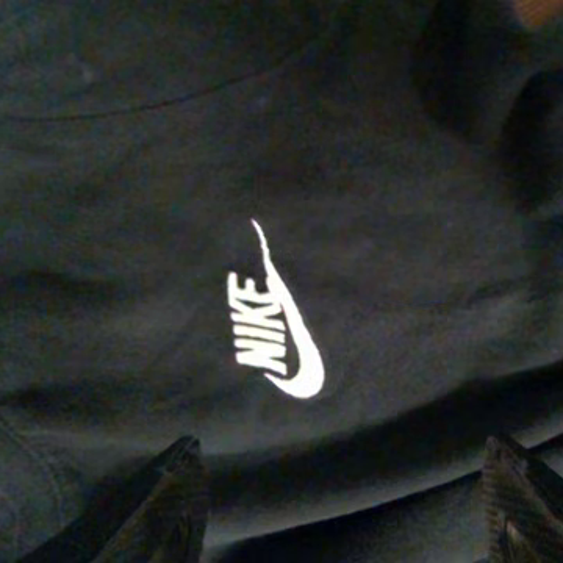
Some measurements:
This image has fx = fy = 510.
| finger alignment to the logo (millimetres; count left and up as positive) | [26, 1] |
| the logo ahead of fingertips along the gripper's pointing direction (millimetres) | 60 |
